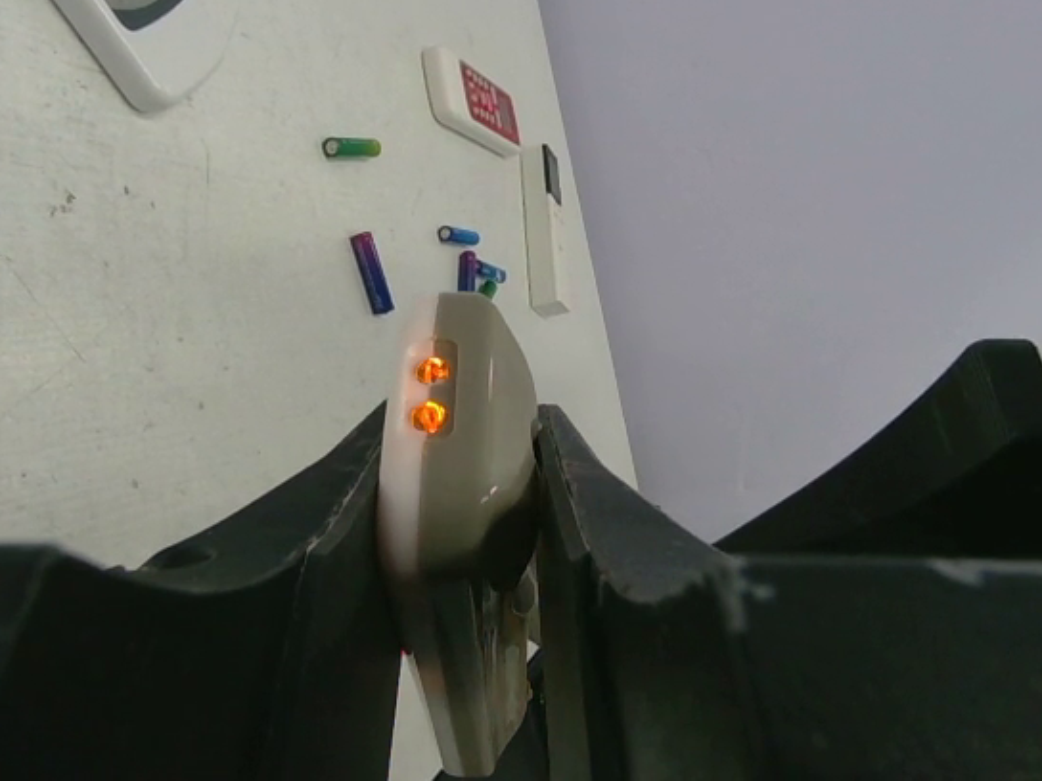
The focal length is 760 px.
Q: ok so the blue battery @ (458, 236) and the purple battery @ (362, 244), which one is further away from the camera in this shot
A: Between the blue battery @ (458, 236) and the purple battery @ (362, 244), the more distant from the lens is the blue battery.
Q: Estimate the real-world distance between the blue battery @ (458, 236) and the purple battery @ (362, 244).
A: The estimated distance from the purple battery @ (362, 244) to the blue battery @ (458, 236) is 11.7 centimeters.
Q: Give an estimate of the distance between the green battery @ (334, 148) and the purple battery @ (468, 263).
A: The actual distance between the green battery @ (334, 148) and the purple battery @ (468, 263) is close to 14.3 centimeters.
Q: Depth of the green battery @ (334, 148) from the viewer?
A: The green battery @ (334, 148) appears at a camera distance of 37.7 centimeters.
